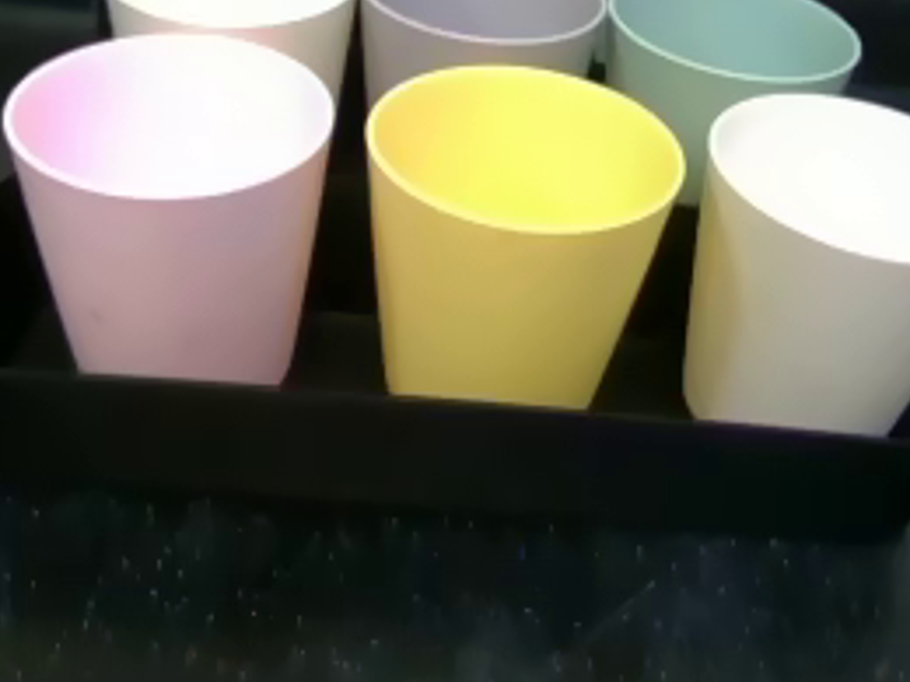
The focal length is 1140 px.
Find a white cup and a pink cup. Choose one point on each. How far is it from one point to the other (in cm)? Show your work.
White cup: pixel (859, 215), depth ≈ 30.7 cm
Pink cup: pixel (166, 124), depth ≈ 30.0 cm
Offset in the image plane ≈ 18.8 cm
Depth offset = 30.7 - 30.0 = 0.7 cm
Total distance = sqrt(offset in the image plane^2 + depth offset^2) = sqrt(18.8^2 + 0.7^2) = 18.8 cm
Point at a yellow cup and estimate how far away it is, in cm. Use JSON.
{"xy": [523, 159], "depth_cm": 31.2}
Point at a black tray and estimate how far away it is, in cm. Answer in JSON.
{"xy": [313, 438], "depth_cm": 27.1}
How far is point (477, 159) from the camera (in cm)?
31.0
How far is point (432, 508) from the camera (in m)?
0.29
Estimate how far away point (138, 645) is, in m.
0.25
